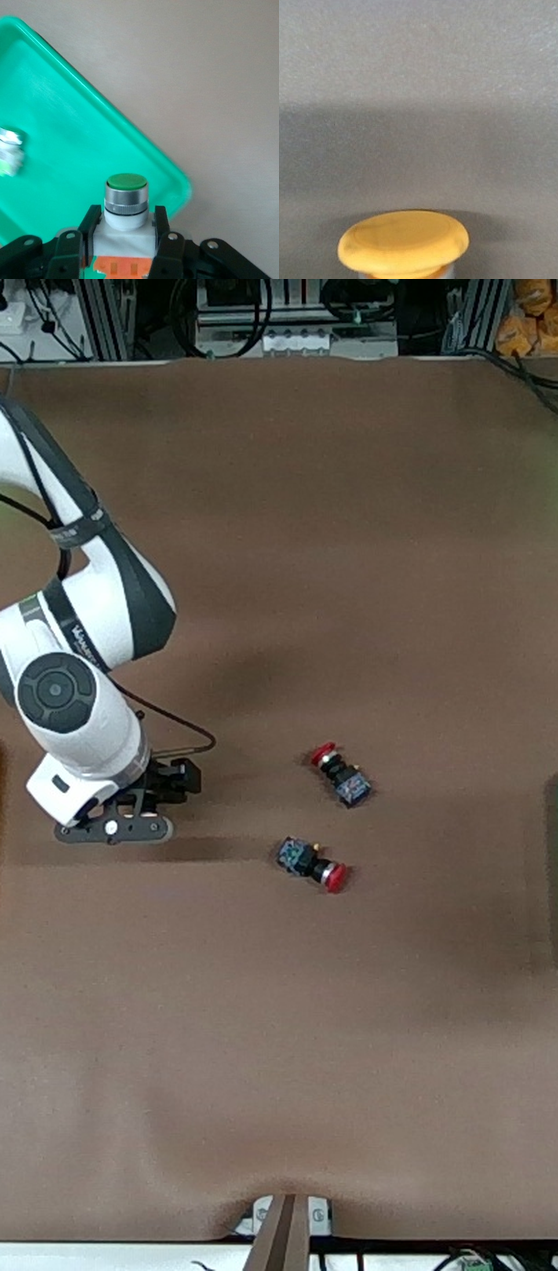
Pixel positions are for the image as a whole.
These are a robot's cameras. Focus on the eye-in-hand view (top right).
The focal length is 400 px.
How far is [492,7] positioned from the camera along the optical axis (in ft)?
0.421

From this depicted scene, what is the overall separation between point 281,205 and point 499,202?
7.5cm

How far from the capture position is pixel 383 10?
0.133m

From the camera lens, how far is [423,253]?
0.370ft

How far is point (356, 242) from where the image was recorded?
0.119 meters

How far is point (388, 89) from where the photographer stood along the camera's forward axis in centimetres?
13.4

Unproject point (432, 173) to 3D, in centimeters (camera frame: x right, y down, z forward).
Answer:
(0.5, 1.2, 13.5)

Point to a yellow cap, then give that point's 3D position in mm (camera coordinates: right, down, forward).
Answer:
[403, 242], at (-4, 31, 117)

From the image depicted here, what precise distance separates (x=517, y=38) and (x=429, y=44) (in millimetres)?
28

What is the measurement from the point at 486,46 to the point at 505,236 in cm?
6.3

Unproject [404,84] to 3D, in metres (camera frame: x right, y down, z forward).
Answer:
(-0.004, -0.017, 0.134)

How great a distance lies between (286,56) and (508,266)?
0.103m

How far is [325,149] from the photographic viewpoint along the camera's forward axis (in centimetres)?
13.9

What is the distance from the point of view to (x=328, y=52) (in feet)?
0.445

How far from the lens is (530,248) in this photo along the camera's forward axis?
133 mm
